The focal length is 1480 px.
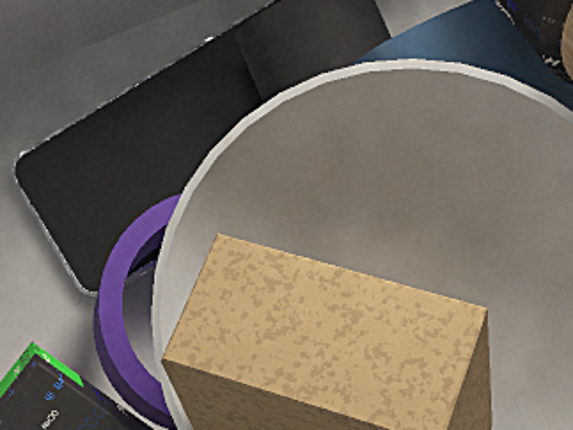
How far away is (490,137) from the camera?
1.651 feet

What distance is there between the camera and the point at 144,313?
2.106ft

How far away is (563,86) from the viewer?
538mm

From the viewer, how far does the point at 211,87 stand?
25.60 inches

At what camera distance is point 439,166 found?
51.7cm

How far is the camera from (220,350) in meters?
0.43

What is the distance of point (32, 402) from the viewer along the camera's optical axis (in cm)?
51.7

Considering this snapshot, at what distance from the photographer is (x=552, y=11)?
1.518 ft

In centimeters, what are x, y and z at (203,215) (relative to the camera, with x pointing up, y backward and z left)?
(0.0, -50.9, 2.9)

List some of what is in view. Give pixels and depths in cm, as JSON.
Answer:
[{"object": "box", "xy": [336, 386], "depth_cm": 42.1}, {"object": "bowl", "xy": [478, 233], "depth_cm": 51.9}]
